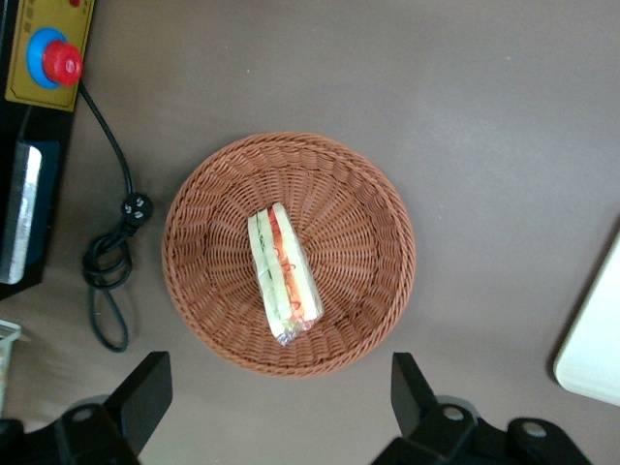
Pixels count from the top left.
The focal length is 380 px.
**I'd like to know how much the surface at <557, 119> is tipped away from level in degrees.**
0 degrees

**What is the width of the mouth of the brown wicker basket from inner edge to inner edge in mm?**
273 millimetres

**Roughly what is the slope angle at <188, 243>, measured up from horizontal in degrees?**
60 degrees

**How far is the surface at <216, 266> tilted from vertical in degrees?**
86 degrees

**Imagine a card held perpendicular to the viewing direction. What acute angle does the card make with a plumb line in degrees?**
78 degrees

